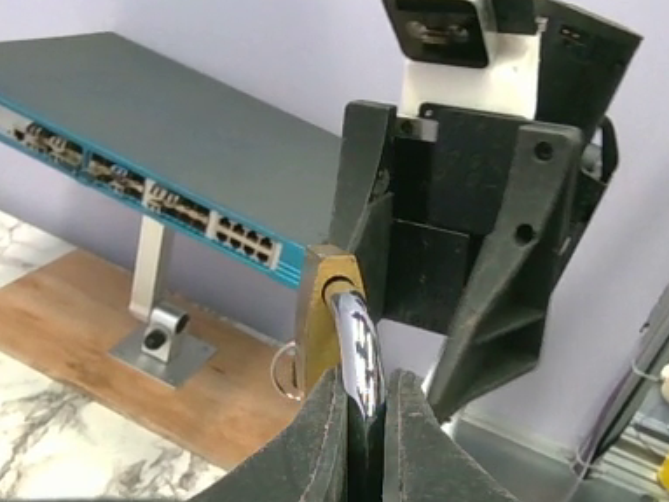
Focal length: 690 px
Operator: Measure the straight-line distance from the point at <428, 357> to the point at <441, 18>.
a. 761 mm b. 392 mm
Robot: a
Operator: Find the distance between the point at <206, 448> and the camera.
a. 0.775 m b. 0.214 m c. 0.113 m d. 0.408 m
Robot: a
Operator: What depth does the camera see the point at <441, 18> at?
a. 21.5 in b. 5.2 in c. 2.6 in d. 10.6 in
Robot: d
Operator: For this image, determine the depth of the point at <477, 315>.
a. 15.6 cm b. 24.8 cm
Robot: b
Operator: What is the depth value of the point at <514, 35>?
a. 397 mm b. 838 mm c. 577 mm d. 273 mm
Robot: d
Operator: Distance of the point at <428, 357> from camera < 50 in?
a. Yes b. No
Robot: a
